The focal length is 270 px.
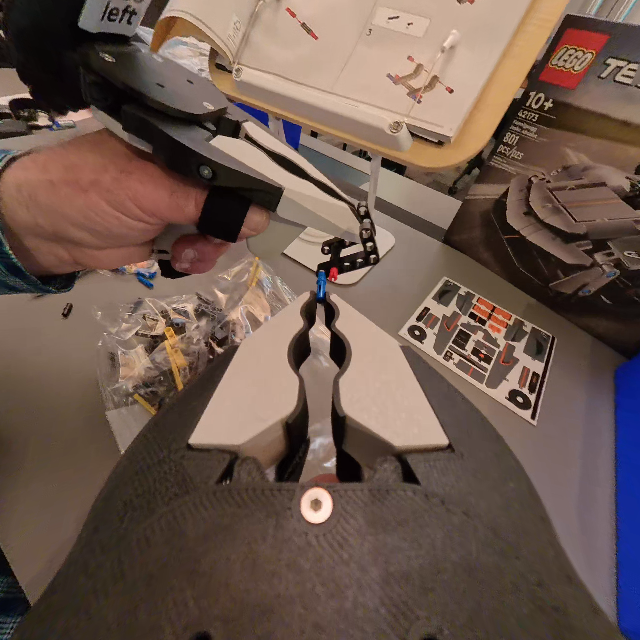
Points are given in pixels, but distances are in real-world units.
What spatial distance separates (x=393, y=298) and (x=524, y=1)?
0.932 ft

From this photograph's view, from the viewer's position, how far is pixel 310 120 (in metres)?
0.290

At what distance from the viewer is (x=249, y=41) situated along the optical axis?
0.971 feet

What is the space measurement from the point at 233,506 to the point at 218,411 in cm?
2.6

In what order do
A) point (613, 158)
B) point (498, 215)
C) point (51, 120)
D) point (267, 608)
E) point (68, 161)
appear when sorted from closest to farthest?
point (267, 608)
point (68, 161)
point (613, 158)
point (498, 215)
point (51, 120)

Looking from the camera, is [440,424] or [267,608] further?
[440,424]

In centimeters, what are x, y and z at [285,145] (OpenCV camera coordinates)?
(-2.3, -11.6, 17.9)

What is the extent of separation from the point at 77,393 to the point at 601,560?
446 mm

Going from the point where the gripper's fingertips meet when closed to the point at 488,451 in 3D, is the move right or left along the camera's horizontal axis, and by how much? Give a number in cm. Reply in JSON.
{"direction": "right", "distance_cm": 3.9}

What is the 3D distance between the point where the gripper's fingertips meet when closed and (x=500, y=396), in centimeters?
25.2

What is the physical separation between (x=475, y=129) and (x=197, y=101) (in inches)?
9.36

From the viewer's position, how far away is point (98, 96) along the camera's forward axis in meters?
0.117

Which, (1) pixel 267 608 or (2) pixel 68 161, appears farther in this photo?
(2) pixel 68 161

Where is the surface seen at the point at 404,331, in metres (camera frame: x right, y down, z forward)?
(0.102, 0.014, 0.326)

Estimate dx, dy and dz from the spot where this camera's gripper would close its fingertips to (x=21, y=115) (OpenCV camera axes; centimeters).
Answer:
(-63.6, -41.9, 41.8)

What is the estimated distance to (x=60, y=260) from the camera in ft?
0.519

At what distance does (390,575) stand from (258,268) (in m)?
0.352

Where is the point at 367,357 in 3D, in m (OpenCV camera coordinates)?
(0.016, 0.013, 0.090)

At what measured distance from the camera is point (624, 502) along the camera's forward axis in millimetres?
226

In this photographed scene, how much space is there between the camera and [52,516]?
0.184 meters

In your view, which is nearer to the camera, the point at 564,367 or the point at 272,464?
the point at 272,464

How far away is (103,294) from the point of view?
0.305 m

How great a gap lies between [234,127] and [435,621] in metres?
0.213

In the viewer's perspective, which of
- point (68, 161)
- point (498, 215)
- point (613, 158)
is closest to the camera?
point (68, 161)

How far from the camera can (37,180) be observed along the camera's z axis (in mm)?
131

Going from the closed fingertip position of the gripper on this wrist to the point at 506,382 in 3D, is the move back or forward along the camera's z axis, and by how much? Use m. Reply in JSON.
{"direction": "forward", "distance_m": 0.146}

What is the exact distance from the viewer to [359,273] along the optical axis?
378 millimetres
